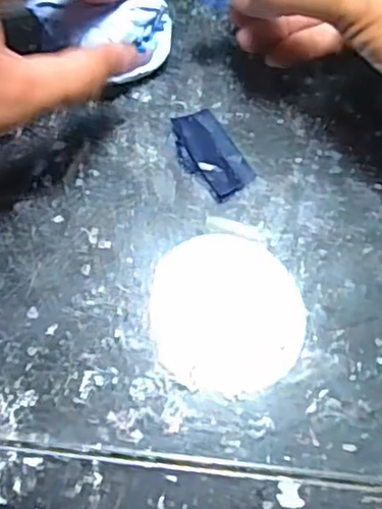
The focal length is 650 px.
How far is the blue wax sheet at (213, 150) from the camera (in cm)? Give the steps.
Opposite edges: (179, 117), (234, 195)
Actual span ≈ 4.3 cm
Apparent span = √((234 - 179)² + (195 - 117)²) = 95 px
Depth = focal length × actual span / apparent span = 650 × 4.3 / 95 = 29.4 cm
